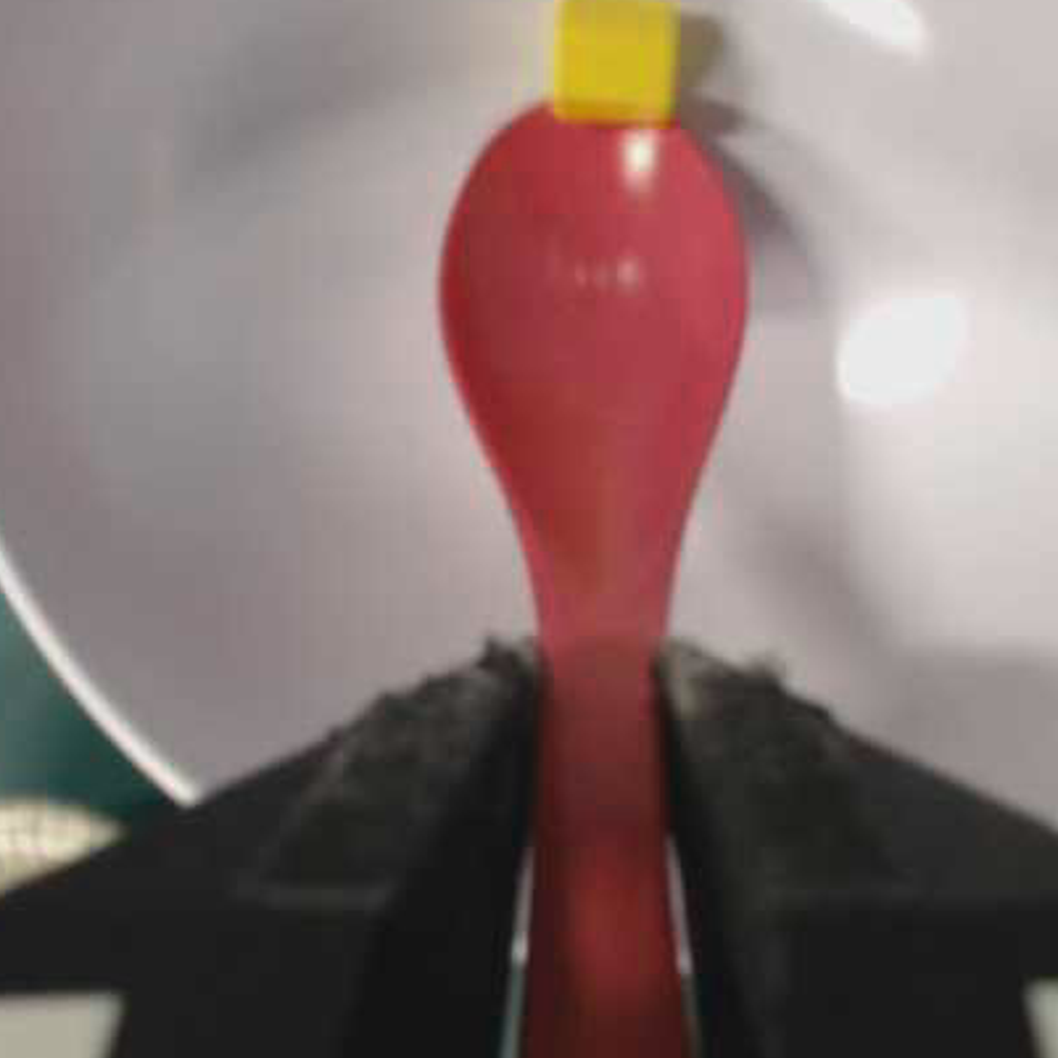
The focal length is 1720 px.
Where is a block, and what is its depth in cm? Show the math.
Location: (613, 56)
Opposite edges: (552, 53), (678, 64)
Span in the image = √((678 - 552)² + (64 - 53)²) = 126 px
Actual span ≈ 1.4 cm
Depth = focal length · actual span / span in the image = 1720 · 1.4 / 126 = 19.1 cm
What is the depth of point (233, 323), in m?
0.223
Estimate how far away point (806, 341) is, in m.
0.232
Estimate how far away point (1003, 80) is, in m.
0.212
